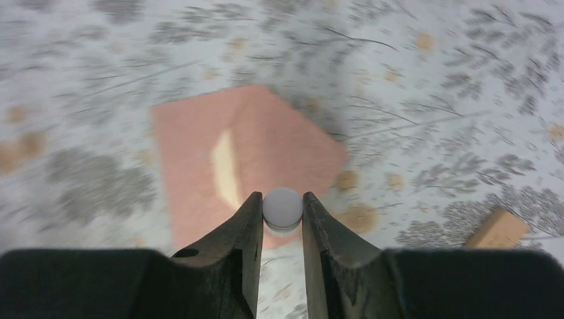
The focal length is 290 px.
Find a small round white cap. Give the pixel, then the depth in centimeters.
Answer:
[282,203], 13.8 centimeters

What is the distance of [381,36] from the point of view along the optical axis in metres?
0.273

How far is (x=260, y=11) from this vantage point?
0.944ft

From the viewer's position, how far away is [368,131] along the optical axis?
280 millimetres

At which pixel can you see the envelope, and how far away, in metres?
(191, 153), 0.304 metres

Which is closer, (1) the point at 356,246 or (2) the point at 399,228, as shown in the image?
(1) the point at 356,246

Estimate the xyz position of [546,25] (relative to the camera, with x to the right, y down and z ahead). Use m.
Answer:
(0.232, -0.117, 0.254)

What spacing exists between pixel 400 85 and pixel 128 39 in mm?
280

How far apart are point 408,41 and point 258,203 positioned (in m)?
0.231

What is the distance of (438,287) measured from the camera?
1.20 inches

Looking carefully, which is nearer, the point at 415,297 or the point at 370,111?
the point at 415,297

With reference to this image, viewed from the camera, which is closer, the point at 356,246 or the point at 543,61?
the point at 356,246

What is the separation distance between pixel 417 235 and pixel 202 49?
0.280m

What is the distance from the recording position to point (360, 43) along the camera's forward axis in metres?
0.277

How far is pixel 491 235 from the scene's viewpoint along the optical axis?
0.256 meters

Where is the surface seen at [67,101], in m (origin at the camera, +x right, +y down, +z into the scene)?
(-0.236, -0.064, 0.323)

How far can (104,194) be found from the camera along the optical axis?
32.3cm

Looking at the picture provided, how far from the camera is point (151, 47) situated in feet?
1.002

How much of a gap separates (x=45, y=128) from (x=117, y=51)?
123mm

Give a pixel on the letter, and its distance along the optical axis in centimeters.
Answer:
(228,167), 29.9 centimeters
